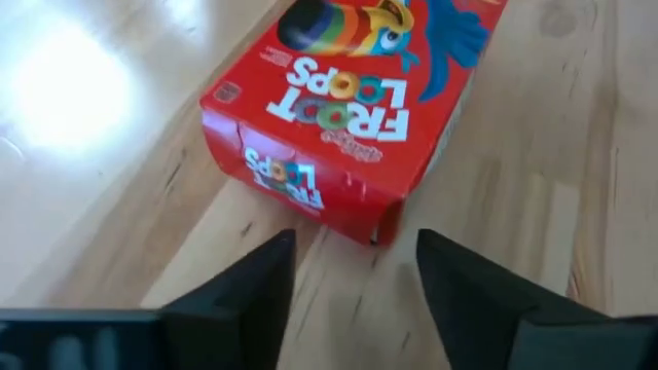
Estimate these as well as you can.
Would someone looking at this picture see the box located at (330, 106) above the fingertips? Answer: Yes
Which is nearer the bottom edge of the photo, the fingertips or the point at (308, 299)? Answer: The point at (308, 299)
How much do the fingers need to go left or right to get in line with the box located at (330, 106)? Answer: Left by 1.0cm
